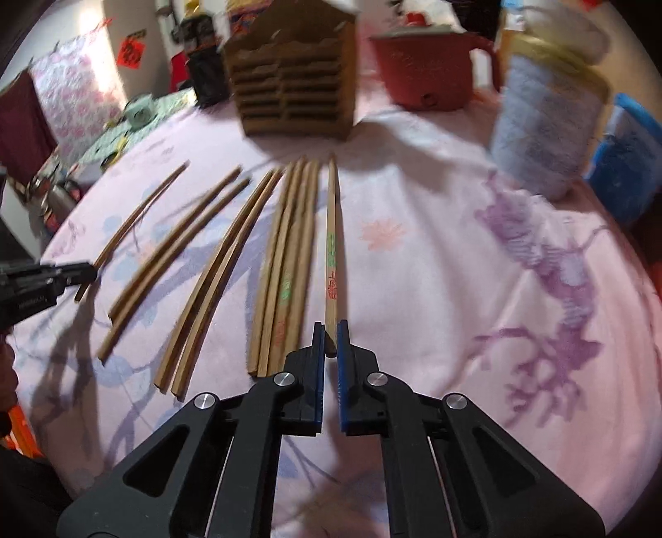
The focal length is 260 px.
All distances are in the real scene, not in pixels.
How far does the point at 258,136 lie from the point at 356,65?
15.3 centimetres

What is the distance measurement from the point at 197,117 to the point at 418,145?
410mm

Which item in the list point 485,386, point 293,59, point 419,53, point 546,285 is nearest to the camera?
point 485,386

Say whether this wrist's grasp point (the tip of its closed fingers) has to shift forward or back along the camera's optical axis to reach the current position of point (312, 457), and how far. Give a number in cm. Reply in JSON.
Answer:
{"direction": "back", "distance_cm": 2.9}

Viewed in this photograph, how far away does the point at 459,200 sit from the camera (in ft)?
0.670

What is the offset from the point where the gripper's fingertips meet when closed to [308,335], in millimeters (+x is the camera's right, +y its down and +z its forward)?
(-14, 4, 12)

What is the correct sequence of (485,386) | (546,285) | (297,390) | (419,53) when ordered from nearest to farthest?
(297,390) → (485,386) → (546,285) → (419,53)

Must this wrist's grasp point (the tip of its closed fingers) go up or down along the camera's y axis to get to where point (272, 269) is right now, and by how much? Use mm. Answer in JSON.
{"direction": "up", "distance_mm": 33}

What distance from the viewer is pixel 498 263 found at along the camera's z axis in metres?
0.163

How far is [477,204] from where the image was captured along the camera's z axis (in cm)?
20.1

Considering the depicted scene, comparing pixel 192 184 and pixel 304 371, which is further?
pixel 192 184

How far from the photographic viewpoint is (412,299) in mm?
151

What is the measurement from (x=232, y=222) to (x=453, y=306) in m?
0.178

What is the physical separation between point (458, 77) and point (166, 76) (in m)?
3.190

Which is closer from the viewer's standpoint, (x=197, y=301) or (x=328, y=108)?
(x=197, y=301)

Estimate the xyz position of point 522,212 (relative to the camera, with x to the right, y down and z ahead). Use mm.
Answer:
(187, -52, 194)

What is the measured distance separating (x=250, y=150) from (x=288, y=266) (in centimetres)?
18.2

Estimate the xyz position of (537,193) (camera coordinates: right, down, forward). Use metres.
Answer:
(0.232, -0.081, 0.210)

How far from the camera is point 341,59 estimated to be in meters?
0.189

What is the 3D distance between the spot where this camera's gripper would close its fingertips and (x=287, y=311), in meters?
0.035

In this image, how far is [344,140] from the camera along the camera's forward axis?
26.7 cm

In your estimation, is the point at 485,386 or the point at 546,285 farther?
the point at 546,285

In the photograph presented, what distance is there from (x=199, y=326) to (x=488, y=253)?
0.210m

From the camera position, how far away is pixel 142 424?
4.05 inches

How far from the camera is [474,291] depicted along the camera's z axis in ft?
0.494

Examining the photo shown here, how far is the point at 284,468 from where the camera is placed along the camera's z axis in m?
0.097

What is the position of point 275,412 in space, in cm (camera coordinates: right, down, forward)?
(-1.5, 4.0, 6.0)
